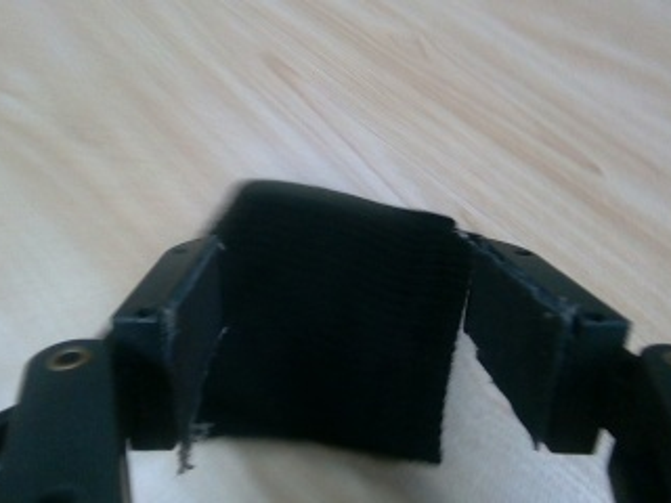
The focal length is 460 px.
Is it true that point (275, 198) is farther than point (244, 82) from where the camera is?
No

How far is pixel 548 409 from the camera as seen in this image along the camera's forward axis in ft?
0.244

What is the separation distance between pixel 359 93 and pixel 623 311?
13.3cm

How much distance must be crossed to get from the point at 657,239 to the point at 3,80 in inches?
11.07

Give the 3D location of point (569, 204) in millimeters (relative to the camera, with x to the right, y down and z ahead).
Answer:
(91, -18, 185)

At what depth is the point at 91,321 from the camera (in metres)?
0.148

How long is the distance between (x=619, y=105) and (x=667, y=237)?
6.7cm

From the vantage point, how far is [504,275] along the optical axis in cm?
8.8

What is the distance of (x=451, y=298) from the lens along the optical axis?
0.142 meters

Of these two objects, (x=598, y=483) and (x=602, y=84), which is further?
(x=602, y=84)

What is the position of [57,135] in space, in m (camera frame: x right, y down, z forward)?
(-0.117, -0.049, 0.182)

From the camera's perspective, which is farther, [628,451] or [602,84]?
[602,84]

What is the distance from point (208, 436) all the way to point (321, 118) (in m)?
0.133

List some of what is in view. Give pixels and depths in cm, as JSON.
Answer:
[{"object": "bunched sock", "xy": [338, 338], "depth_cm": 13.9}]

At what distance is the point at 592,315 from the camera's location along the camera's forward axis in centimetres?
7.1

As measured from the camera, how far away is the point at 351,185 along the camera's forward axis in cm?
18.1

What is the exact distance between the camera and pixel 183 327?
7.2 cm

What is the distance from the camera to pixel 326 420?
128 mm
